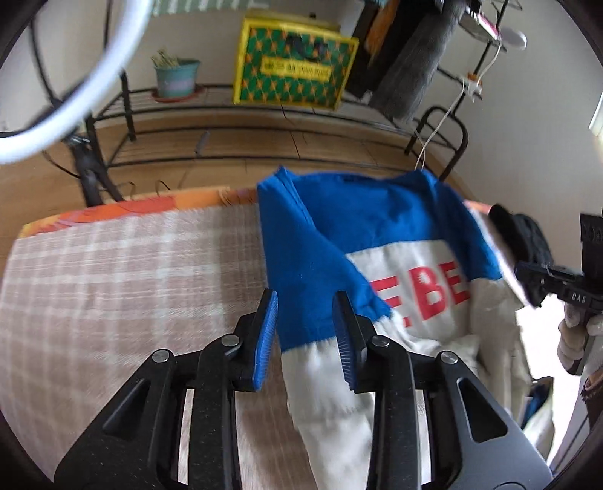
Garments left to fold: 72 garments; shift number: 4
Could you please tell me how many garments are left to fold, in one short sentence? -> There are 72 garments left to fold.
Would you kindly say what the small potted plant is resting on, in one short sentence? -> The small potted plant is on the black metal rack.
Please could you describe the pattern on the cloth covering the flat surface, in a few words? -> A pale checked pattern
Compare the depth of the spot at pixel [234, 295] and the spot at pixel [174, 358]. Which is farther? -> The spot at pixel [234, 295], it's more distant.
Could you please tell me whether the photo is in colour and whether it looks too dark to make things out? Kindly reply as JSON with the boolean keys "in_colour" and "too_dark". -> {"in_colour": true, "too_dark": false}
